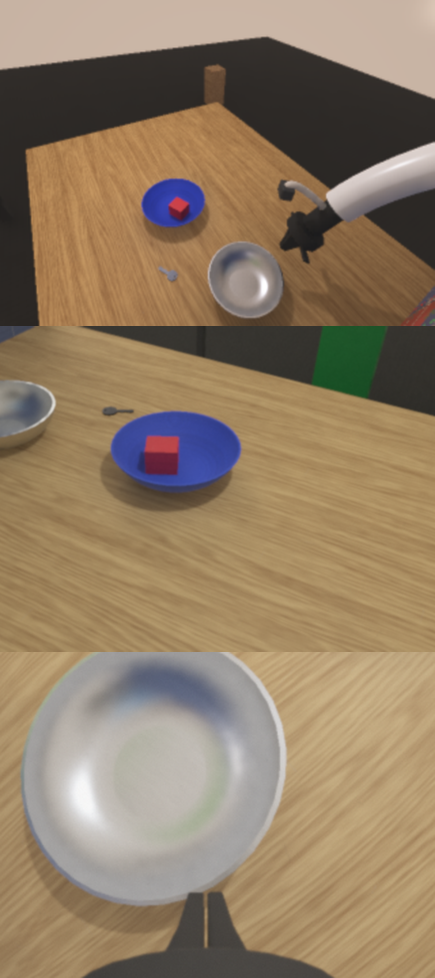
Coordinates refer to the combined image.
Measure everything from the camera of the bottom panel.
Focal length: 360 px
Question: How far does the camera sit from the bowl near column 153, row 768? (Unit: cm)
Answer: 23.8

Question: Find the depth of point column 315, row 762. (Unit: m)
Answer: 0.229

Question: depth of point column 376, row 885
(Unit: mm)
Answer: 218

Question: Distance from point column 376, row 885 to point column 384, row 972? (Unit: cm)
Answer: 6.2

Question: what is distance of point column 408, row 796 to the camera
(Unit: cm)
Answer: 21.9

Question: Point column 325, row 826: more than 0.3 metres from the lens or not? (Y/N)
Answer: N.

